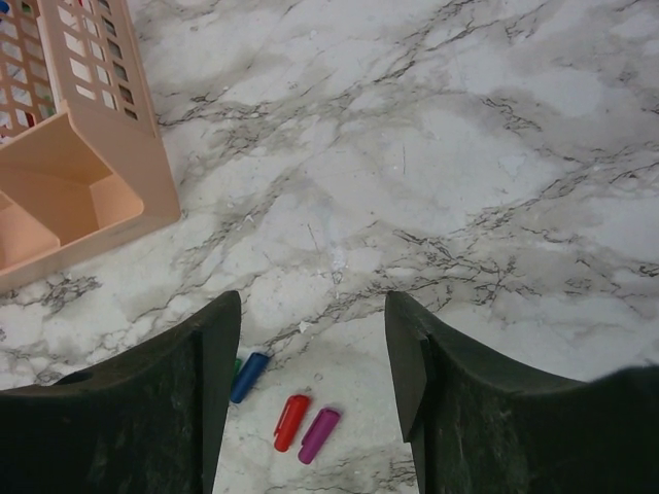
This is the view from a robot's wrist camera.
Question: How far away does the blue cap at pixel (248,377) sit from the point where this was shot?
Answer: about 29.2 centimetres

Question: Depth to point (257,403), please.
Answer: about 30.0 centimetres

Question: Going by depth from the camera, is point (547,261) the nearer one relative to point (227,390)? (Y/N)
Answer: N

